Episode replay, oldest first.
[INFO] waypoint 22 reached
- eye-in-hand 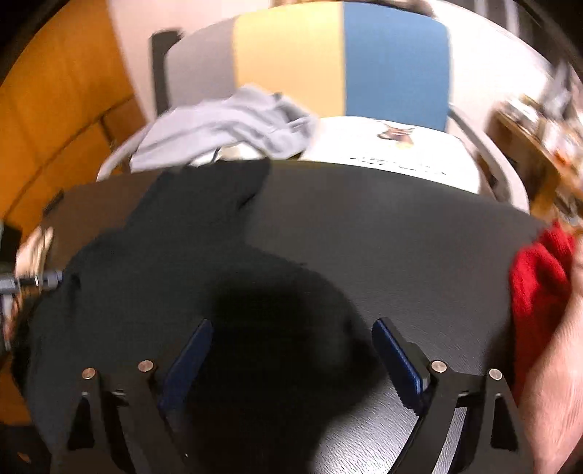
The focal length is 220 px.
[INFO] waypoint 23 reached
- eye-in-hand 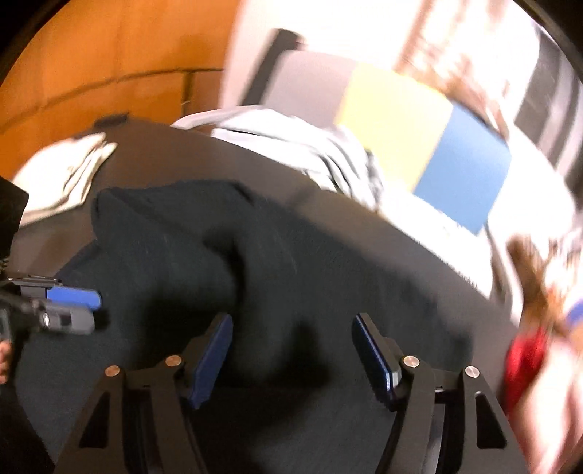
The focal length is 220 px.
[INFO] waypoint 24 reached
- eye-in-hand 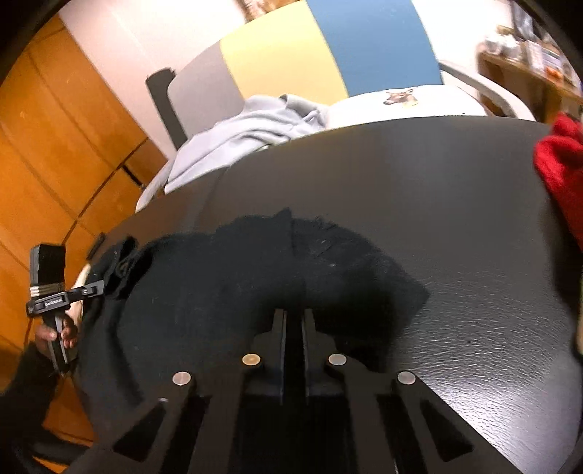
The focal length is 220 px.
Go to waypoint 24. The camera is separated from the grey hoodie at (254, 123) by twenty-five inches.
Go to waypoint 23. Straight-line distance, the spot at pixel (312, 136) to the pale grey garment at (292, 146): four inches.
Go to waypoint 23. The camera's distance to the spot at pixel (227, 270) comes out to eight inches.
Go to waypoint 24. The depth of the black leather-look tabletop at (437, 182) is seven inches.
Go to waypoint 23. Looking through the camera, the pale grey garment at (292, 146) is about twenty-six inches away.
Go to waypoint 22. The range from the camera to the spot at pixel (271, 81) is twenty-four inches.
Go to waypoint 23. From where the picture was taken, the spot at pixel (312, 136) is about twenty-seven inches away.
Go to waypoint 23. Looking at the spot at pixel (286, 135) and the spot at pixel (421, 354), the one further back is the spot at pixel (286, 135).
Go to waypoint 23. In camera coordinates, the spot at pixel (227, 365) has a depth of six inches.
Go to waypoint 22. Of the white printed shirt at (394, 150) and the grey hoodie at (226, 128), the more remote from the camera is the grey hoodie.
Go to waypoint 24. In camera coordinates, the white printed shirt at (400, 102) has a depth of seventeen inches.
